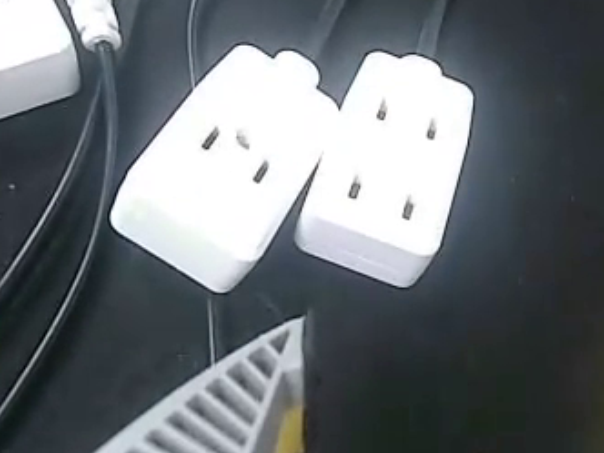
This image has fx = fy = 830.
distance camera to the spot at pixel (221, 88): 18.1 cm
depth reading for the spot at pixel (299, 204): 18.9 cm
camera range to the spot at pixel (213, 161): 17.1 cm
depth reading for the spot at pixel (523, 182): 20.5 cm
